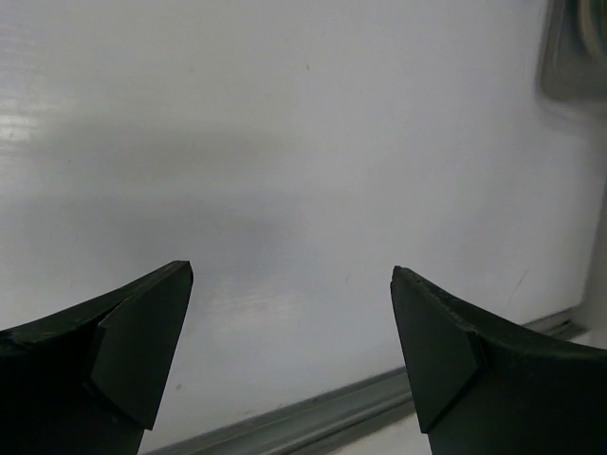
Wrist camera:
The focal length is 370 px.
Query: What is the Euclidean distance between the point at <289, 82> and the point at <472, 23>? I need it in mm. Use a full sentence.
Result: Taking depth into account, the point at <289, 82> and the point at <472, 23> are 224 mm apart.
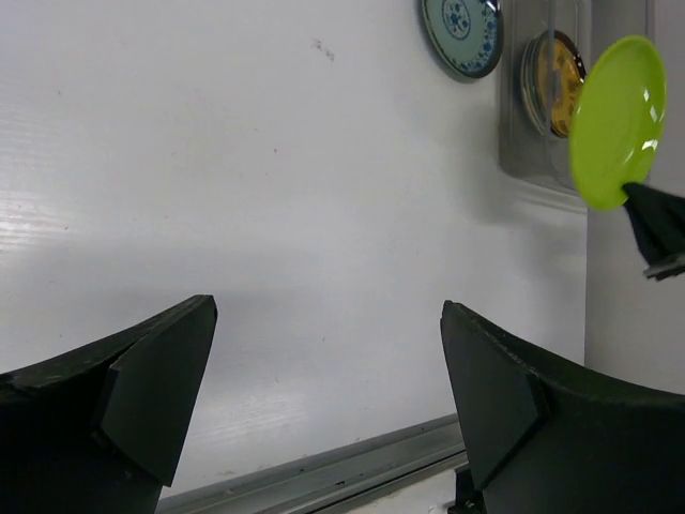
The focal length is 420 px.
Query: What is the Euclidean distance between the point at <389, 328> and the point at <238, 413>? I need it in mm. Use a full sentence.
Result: Taking depth into account, the point at <389, 328> and the point at <238, 413> are 178 mm apart.
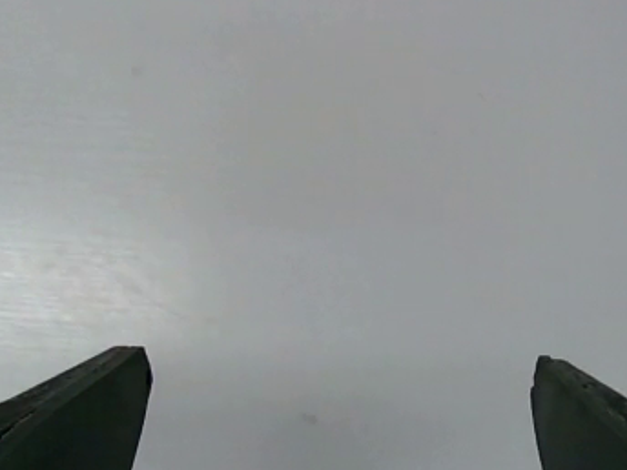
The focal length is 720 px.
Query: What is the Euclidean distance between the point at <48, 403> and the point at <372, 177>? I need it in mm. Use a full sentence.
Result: Taking depth into account, the point at <48, 403> and the point at <372, 177> are 324 mm apart.
